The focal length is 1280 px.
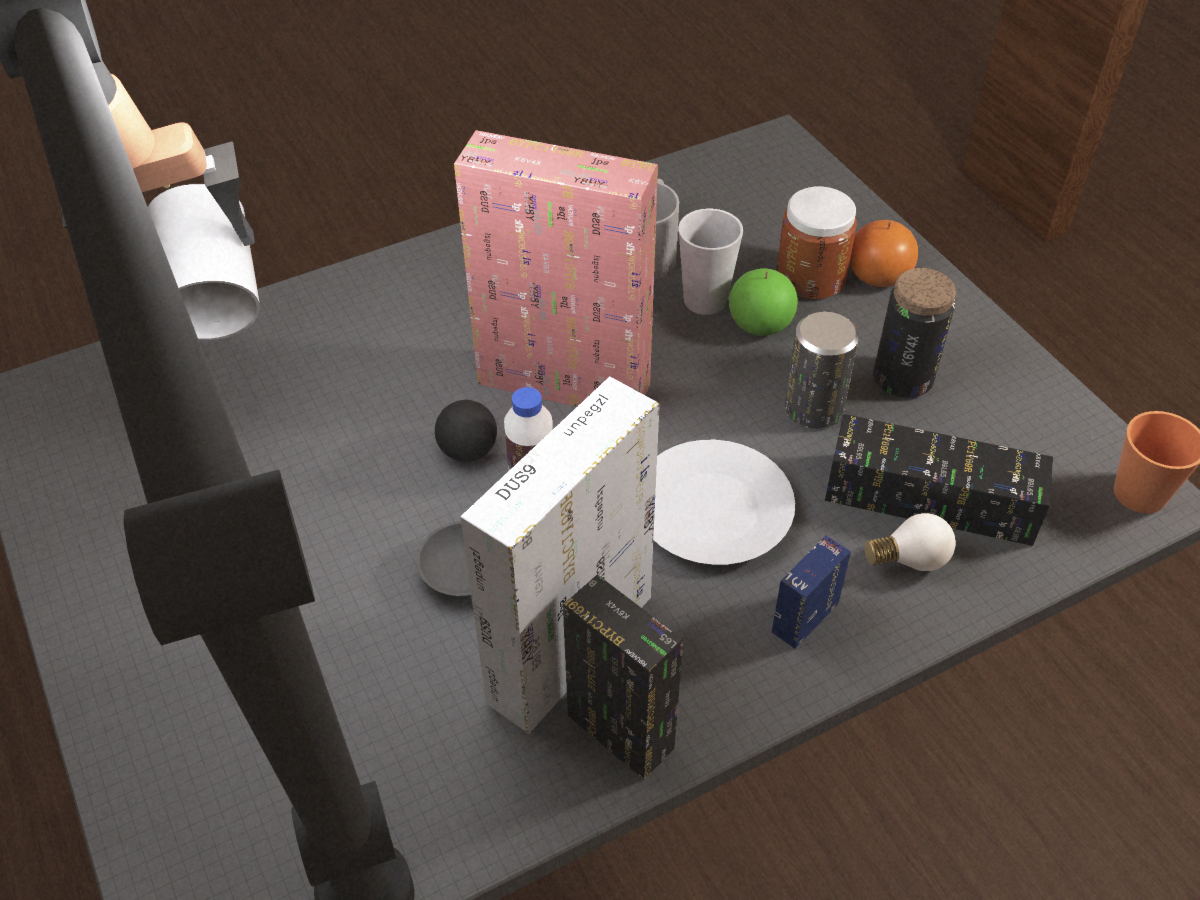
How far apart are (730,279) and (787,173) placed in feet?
0.95

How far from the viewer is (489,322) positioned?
1.38 meters

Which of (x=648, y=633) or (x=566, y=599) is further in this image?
(x=566, y=599)

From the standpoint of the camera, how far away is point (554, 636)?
43.56 inches

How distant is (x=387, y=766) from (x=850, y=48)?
2.90 m

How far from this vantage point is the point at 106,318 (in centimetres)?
64.6

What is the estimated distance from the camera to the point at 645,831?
203.4 cm

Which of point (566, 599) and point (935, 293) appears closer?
point (566, 599)

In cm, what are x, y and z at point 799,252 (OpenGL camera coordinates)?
(23.4, 23.2, -150.2)

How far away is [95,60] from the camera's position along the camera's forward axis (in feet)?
3.10

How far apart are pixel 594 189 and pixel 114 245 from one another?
59.5 centimetres

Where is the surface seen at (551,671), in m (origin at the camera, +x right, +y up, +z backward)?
(-0.043, -0.197, -1.139)

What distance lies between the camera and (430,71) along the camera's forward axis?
11.378 feet

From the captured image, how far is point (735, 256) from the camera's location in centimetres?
147.8

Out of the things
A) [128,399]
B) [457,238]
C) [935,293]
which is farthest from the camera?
[457,238]

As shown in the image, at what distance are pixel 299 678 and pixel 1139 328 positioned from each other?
8.388 feet

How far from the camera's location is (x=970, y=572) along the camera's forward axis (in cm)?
128.5
